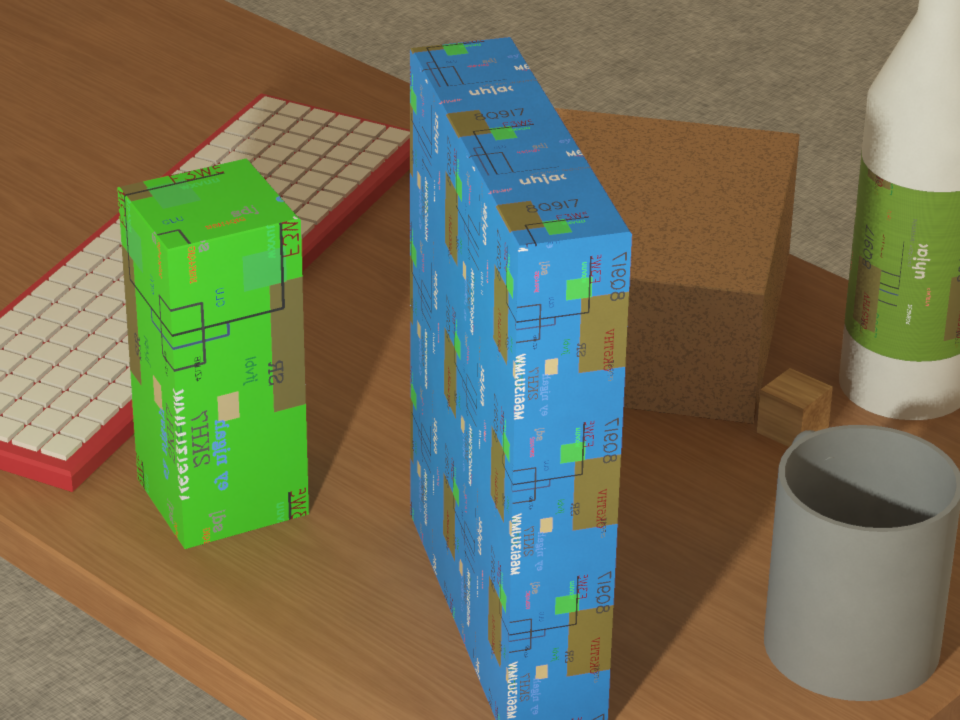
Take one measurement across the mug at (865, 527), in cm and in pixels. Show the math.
True size ~ 13.7 cm
Opposite edges: (850, 699), (874, 426)
Size in pixels = sqrt((874 - 850)**2 + (699 - 426)**2) = 274 px
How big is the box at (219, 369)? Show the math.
True size ~ 19.9 cm
Opposite edges: (206, 167), (231, 535)
Size in pixels = sqrt((231 - 206)**2 + (535 - 167)**2) = 369 px
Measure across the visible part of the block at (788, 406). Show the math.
True size ~ 4.0 cm
Opposite edges: (759, 404), (829, 411)
Size in pixels = sqrt((829 - 759)**2 + (411 - 404)**2) = 70 px
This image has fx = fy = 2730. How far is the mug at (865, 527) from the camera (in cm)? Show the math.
Depth = focal length * true size / size in pixels = 2730 * 13.7 / 274 = 136.5 cm
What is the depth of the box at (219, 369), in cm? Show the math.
Depth = focal length * true size / size in pixels = 2730 * 19.9 / 369 = 147.2 cm
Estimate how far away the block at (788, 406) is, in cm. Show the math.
Depth = focal length * true size / size in pixels = 2730 * 4.0 / 70 = 156.0 cm
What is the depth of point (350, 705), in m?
1.349
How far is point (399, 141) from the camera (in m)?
1.797
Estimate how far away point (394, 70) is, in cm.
358.2
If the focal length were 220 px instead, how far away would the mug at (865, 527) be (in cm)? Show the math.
Depth = focal length * true size / size in pixels = 220 * 13.7 / 274 = 11.0 cm
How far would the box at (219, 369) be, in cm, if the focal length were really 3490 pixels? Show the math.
Depth = focal length * true size / size in pixels = 3490 * 19.9 / 369 = 188.2 cm
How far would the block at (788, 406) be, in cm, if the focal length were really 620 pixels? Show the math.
Depth = focal length * true size / size in pixels = 620 * 4.0 / 70 = 35.4 cm
